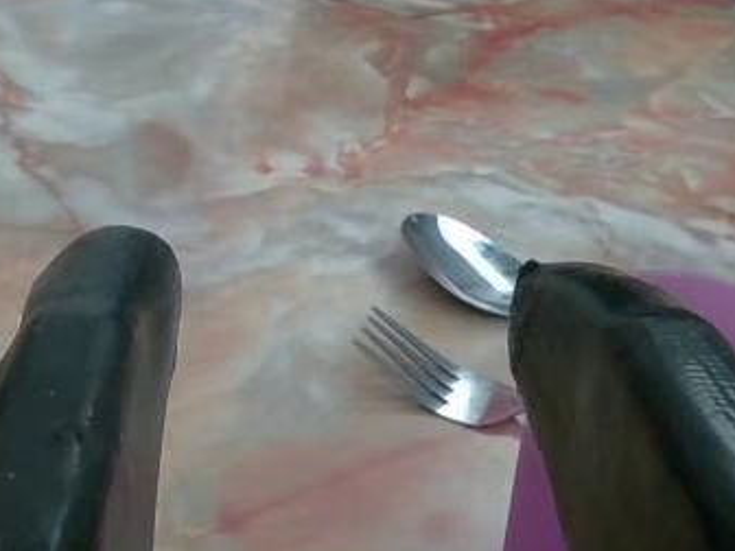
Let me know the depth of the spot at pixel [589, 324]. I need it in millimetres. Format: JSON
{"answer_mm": 85}

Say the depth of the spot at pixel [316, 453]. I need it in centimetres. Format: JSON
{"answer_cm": 27.2}

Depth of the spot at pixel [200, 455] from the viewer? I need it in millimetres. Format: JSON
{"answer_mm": 263}

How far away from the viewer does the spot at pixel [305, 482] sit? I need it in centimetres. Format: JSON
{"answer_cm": 26.3}

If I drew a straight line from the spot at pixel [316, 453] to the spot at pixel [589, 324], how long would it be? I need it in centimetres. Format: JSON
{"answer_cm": 19.7}

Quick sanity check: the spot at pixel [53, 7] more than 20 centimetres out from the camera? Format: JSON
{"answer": true}

